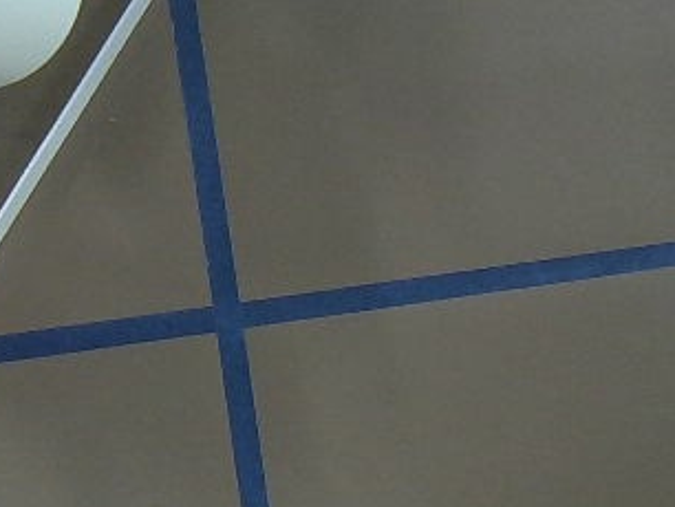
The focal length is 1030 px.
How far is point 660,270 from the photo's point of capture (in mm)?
399

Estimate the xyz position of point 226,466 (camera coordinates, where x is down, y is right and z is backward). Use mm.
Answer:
(79, -41, -386)

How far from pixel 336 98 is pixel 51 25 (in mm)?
125

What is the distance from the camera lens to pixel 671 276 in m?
0.399

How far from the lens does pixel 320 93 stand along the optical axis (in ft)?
1.330

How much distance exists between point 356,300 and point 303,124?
0.233ft

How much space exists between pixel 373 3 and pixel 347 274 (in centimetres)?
10.7

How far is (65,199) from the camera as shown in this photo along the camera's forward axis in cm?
39.8

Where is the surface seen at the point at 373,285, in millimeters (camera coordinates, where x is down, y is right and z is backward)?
(12, 14, -396)

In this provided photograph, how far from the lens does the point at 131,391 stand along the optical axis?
0.389 m

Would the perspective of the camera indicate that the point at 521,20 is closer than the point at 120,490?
No

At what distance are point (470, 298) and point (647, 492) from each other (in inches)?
4.07

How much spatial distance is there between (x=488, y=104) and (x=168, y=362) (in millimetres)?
158

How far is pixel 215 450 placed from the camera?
38.7 cm

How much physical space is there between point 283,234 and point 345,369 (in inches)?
2.22

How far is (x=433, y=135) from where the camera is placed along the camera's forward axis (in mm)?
404

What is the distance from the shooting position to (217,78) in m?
0.405

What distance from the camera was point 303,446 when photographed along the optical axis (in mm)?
387

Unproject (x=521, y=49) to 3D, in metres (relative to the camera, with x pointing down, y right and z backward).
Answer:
(-0.081, 0.073, -0.409)

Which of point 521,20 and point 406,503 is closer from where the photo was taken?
point 406,503
